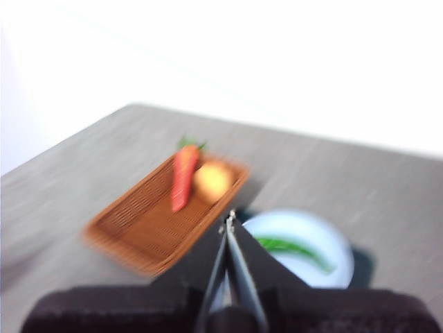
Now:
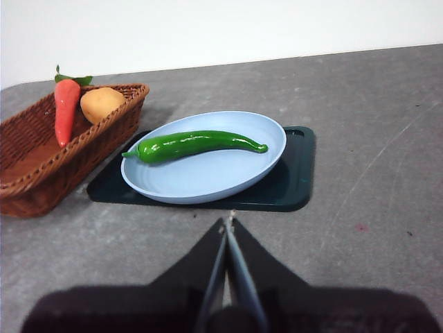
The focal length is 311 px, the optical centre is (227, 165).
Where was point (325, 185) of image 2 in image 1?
hidden
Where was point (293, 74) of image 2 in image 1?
[371, 173]
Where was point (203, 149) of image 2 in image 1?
[283, 249]
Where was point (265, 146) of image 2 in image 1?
[333, 267]
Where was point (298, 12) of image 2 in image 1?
[390, 116]
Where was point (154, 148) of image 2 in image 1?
hidden
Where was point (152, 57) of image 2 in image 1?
[250, 115]
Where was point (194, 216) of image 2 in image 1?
hidden
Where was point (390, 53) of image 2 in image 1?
out of view
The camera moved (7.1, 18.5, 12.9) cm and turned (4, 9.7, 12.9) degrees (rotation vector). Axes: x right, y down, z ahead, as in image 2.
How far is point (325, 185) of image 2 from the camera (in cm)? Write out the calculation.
Match in image 1: hidden, so can't triangulate
Depth by eye ≈ 32.5 cm
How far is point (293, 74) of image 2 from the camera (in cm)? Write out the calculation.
Match in image 1: (371, 173)
Lens distortion: small
Corrected for the turn = (371, 173) rotated by (-4, -9.7, -12.9) degrees = (312, 169)
Disparity in y = 169 - 74 = 95 px
Pixels from centre = 169 - 165 = 4 px
Depth = (focal length × move down - pixels from centre × move ahead) / disparity = (311 × 18.5 - 4 × 12.9) / 95 = (5753.5 - 51.6) / 95 = 5701.9 / 95 = 60.0 cm
